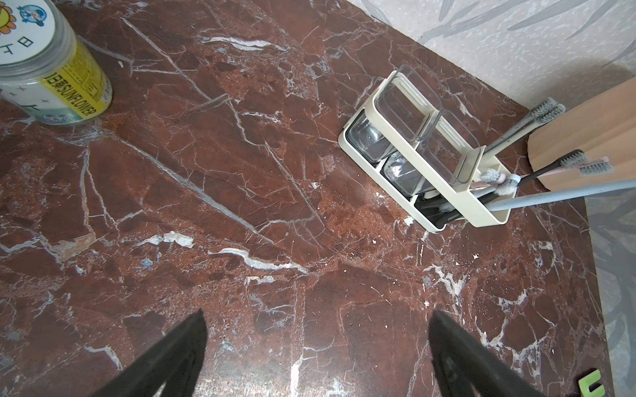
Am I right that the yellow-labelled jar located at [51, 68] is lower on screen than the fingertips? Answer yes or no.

No.

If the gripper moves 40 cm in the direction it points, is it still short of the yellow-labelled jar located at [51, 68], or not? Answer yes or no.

No.

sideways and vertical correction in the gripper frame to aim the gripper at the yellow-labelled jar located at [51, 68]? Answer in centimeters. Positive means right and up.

-22.2, 9.4

